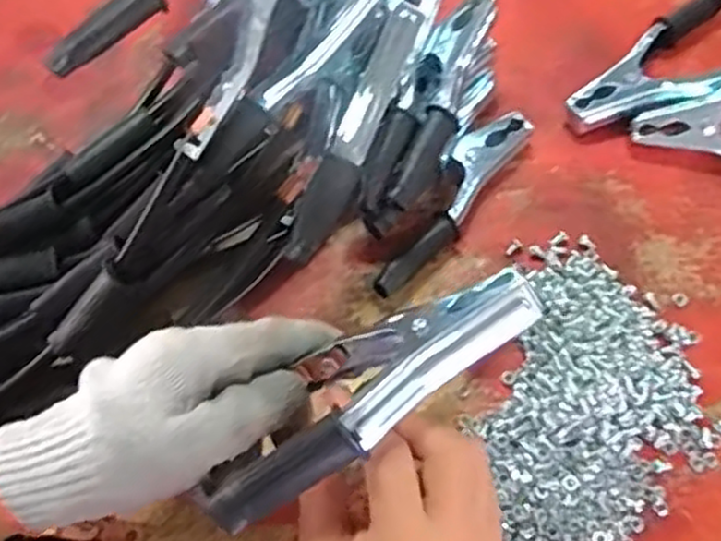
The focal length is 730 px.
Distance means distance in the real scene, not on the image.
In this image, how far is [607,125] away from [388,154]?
0.170 metres

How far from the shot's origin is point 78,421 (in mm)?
300

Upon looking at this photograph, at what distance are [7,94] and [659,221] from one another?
45.2cm

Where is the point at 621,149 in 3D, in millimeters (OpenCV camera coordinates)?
(173, -80, 480)

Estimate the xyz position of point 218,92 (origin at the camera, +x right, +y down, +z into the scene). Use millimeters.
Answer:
(-72, -90, 370)

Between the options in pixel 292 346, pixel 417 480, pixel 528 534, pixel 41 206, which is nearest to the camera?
pixel 417 480

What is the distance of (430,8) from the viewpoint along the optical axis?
0.429m

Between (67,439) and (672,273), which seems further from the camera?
(672,273)

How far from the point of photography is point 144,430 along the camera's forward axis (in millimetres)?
291

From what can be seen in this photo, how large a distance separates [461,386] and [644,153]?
19.9 cm

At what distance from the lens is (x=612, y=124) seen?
0.481 meters

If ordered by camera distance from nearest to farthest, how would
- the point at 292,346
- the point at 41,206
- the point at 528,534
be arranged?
1. the point at 292,346
2. the point at 528,534
3. the point at 41,206

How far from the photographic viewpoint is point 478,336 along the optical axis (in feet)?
0.921

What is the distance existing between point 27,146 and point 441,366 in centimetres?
36.0

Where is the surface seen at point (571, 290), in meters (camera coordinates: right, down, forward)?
(0.128, 0.012, 0.439)

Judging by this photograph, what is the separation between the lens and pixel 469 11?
0.439 meters

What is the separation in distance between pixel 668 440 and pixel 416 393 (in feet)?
0.692

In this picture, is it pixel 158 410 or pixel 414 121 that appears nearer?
pixel 158 410

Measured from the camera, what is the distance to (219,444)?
0.987ft

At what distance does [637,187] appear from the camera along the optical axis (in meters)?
0.472

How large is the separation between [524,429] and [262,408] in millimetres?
169

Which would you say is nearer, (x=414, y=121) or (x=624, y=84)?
(x=414, y=121)

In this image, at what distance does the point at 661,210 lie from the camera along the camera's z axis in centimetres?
46.5
